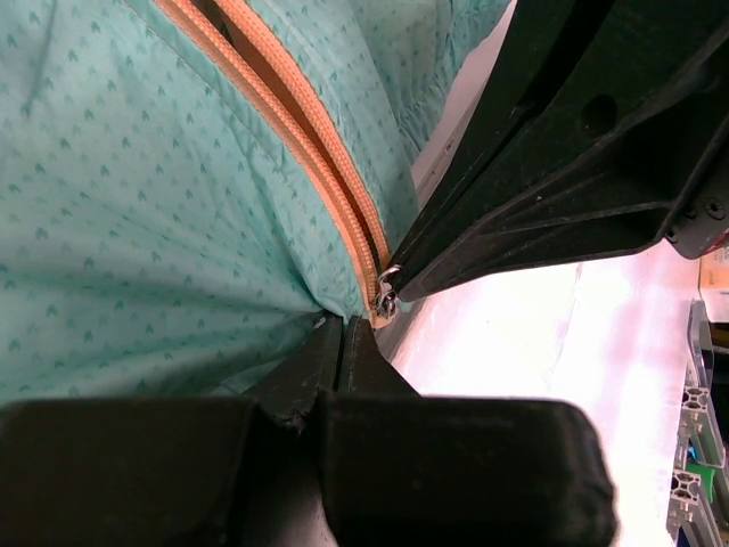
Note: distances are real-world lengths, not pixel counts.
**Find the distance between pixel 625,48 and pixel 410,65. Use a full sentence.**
The actual distance between pixel 625,48 and pixel 410,65 is close to 0.119 metres.

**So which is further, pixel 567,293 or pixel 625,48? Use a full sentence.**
Ranking pixel 567,293 and pixel 625,48 by depth, the farther comes out as pixel 567,293.

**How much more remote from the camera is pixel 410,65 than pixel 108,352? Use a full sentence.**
Taking pixel 108,352 as the reference, pixel 410,65 is farther away by 0.083 metres.

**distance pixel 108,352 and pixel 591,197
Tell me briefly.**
The distance separating pixel 108,352 and pixel 591,197 is roughly 0.129 metres.

